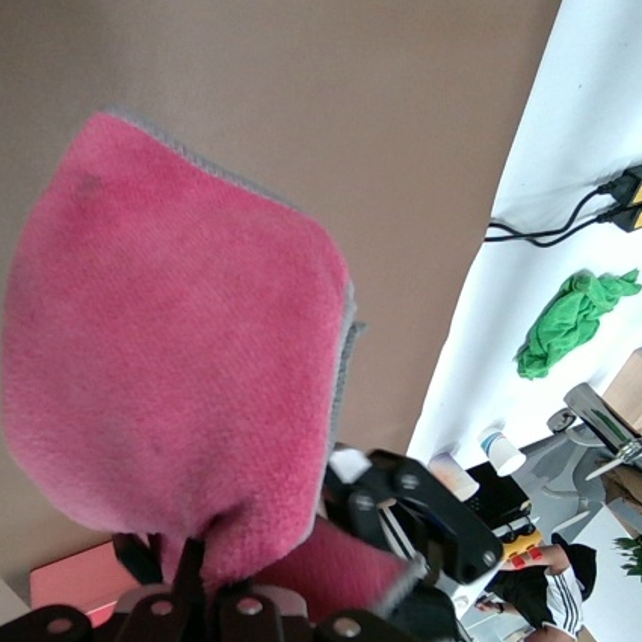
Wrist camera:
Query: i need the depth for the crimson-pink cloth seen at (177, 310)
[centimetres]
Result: 14.7 cm
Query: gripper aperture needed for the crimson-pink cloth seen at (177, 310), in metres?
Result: 0.097 m
